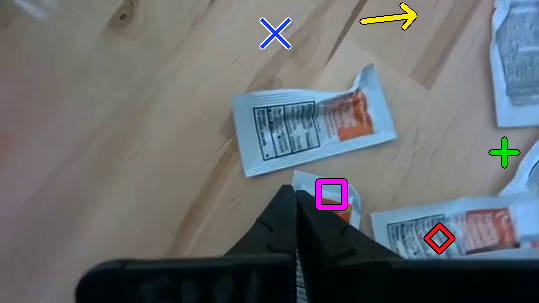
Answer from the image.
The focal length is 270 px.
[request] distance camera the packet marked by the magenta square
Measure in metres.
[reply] approx. 0.088 m
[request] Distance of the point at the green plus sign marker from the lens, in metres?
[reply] approx. 0.087 m
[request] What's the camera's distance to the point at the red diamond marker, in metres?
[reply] approx. 0.087 m
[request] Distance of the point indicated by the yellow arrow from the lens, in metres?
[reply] approx. 0.087 m
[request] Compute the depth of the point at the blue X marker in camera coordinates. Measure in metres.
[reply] approx. 0.087 m
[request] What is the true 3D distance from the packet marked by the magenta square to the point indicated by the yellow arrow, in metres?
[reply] approx. 0.064 m
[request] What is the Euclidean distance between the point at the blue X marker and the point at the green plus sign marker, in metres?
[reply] approx. 0.083 m
